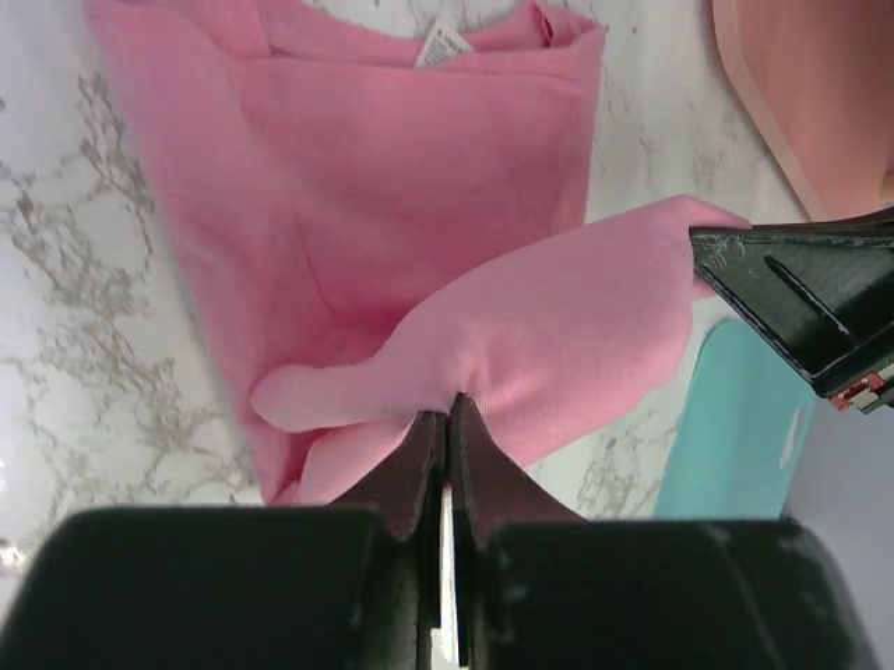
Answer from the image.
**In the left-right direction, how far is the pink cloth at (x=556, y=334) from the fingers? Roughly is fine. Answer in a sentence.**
To be in line with the pink cloth at (x=556, y=334), the fingertips should slide 4 cm to the right.

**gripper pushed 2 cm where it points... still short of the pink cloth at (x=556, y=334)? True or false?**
true

